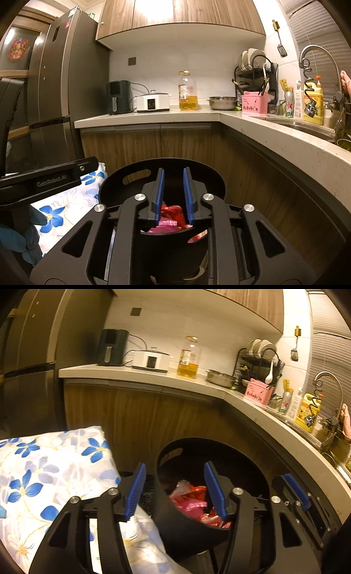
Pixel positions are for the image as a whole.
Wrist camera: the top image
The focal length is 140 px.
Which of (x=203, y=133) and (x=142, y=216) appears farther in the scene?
(x=203, y=133)

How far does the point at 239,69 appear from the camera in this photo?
105.9 centimetres

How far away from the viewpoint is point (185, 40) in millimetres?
1090

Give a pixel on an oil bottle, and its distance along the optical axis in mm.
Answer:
[187,92], 1024 mm

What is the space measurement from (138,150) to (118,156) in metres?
0.152

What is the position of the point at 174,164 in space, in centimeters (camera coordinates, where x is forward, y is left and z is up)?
(32.7, -0.2, -6.1)

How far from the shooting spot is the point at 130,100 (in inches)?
47.55

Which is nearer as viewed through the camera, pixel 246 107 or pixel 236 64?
pixel 246 107

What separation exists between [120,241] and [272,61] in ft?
4.298

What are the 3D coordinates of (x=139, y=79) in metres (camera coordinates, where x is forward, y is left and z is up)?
(1.219, 0.342, 0.600)

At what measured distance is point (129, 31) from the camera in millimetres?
800

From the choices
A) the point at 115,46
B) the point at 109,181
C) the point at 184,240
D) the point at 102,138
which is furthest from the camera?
the point at 115,46

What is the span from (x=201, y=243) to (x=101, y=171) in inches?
16.16

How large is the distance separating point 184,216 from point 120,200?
0.169 metres

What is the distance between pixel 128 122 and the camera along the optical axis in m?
0.755

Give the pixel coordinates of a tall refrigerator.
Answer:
(55, 92)

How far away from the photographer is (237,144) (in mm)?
518

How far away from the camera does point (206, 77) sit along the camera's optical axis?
118.3 centimetres

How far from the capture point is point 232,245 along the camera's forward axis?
41 millimetres

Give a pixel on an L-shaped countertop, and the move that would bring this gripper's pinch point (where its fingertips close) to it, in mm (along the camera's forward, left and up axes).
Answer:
[153,119], offset (613, 113, 147)
